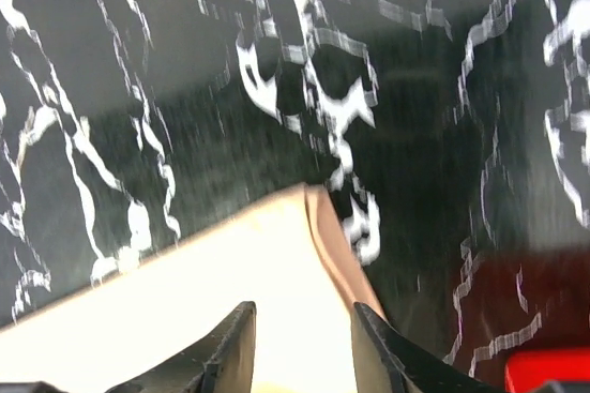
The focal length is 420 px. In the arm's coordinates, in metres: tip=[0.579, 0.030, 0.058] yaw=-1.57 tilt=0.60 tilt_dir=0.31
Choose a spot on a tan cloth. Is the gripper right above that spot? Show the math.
Tan cloth: pixel (280, 255)
Spot straight below the gripper: (322, 272)
Offset right in the image ≈ -0.020 m
Offset up in the image ≈ 0.007 m
Image right, in the arm's axes = (cos(yaw), sin(yaw)) = (cos(-1.57), sin(-1.57)) = (0.001, -1.000)
Image up, in the arm's axes = (-sin(yaw), cos(yaw)) = (1.000, 0.001)
Move = offset right · image right + offset up · image up = -0.020 · (0.001, -1.000) + 0.007 · (1.000, 0.001) = (0.007, 0.020) m
Goal = tip + move = (0.579, 0.030) + (0.007, 0.020) = (0.586, 0.050) m
Length of the move = √(0.007² + 0.020²) = 0.021 m
Lined up (within 0.02 m)? 0.021 ≥ 0.02, so no
